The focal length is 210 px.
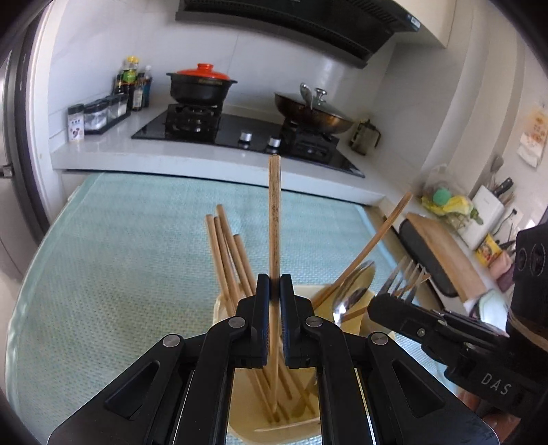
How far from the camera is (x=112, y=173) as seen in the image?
401 millimetres

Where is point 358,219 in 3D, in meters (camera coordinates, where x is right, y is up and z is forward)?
(0.235, 0.020, 0.549)

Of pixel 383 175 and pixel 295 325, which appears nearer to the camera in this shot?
pixel 295 325

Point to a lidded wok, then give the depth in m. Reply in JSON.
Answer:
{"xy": [315, 109], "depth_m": 0.567}

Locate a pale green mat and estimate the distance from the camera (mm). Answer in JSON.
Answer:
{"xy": [120, 256], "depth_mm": 265}

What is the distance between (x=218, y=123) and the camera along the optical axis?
628 millimetres

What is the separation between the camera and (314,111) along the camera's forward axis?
1.881 feet

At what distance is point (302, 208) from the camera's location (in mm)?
506

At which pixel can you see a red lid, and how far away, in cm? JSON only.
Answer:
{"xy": [203, 72], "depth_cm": 50.6}

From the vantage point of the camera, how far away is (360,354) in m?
0.062

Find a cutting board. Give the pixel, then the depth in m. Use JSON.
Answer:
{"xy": [445, 253], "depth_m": 0.416}

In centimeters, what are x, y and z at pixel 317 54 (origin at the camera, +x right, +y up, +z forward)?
(21.1, 81.1, 73.3)

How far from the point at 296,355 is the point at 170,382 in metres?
0.046

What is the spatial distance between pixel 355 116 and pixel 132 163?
41.77 inches

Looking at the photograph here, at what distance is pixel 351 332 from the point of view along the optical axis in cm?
18.3

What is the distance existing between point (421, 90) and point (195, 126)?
942mm

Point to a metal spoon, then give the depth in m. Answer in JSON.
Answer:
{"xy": [356, 291], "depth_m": 0.174}

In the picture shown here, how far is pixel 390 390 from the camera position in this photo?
3.9cm

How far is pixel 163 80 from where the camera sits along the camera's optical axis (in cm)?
69.1

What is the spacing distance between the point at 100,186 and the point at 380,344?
53.6 cm

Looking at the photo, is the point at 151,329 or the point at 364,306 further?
the point at 151,329

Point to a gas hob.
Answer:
(240, 133)

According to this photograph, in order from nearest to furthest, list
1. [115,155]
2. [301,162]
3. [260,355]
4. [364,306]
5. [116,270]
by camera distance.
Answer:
[260,355], [364,306], [116,270], [115,155], [301,162]
